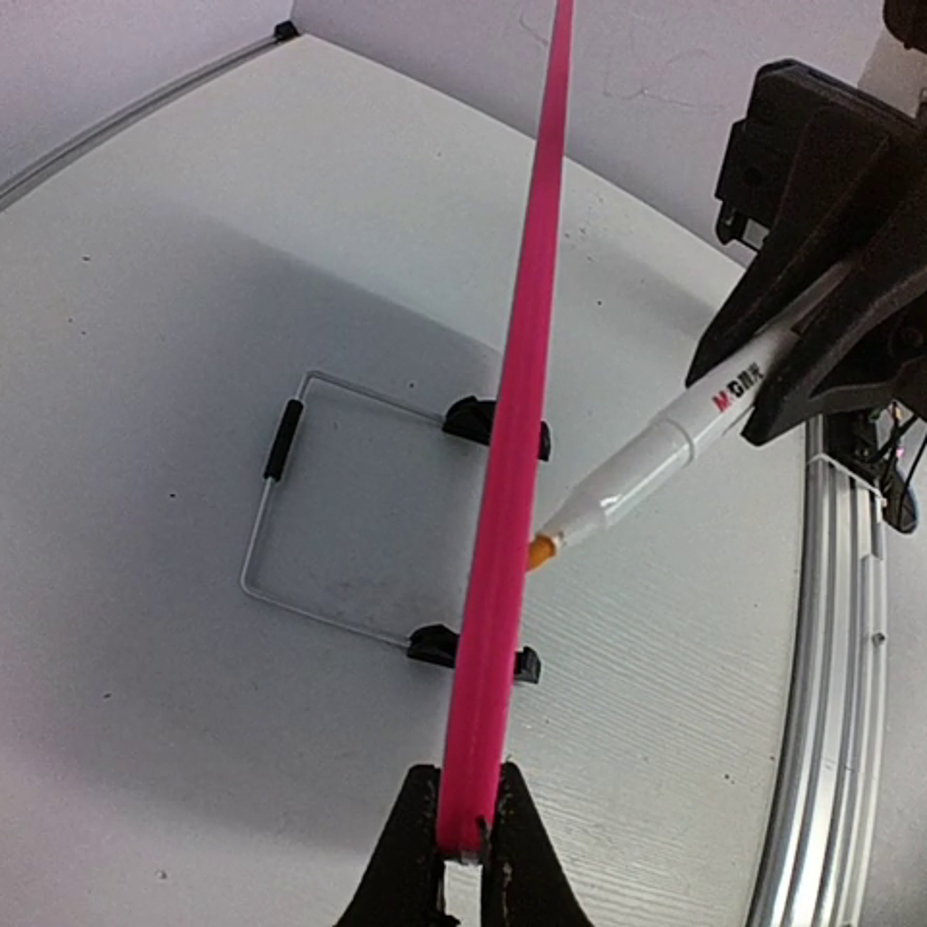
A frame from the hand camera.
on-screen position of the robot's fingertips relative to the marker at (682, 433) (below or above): below
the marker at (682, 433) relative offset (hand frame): 1.3 in right, 1.9 in up, 1.1 in forward
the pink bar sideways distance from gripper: 0.1 in right
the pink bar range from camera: 3.0 in
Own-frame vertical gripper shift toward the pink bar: up
